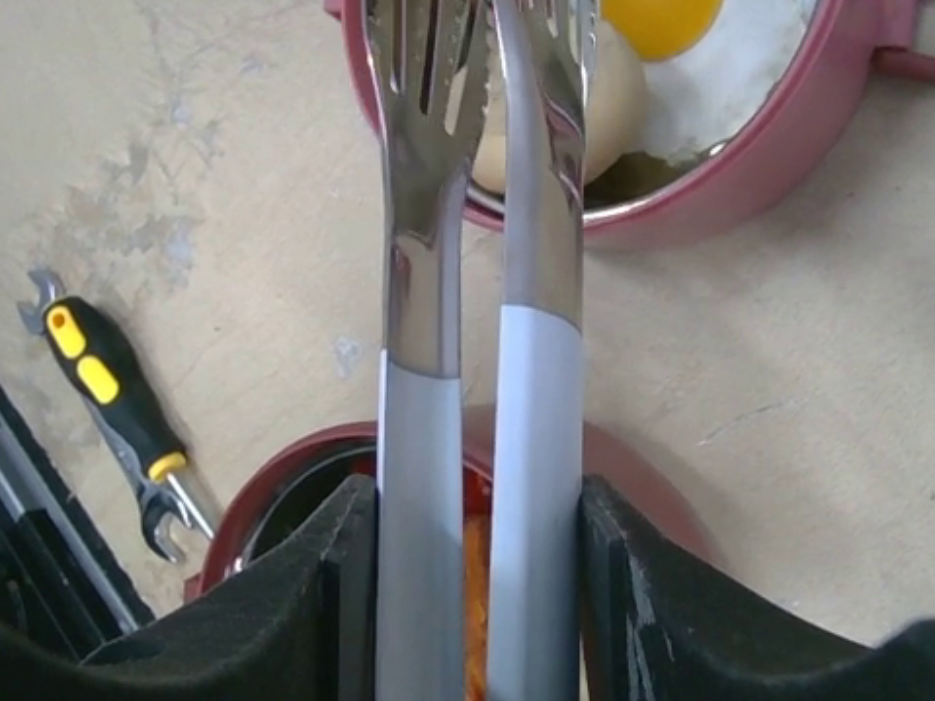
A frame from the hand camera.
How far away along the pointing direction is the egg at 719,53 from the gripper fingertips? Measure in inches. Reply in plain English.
The approach depth from the fingertips to the egg at 719,53 is about 6.3 inches.
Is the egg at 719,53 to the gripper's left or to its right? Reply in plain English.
Aligning the TCP with the egg at 719,53 requires a shift to the right.
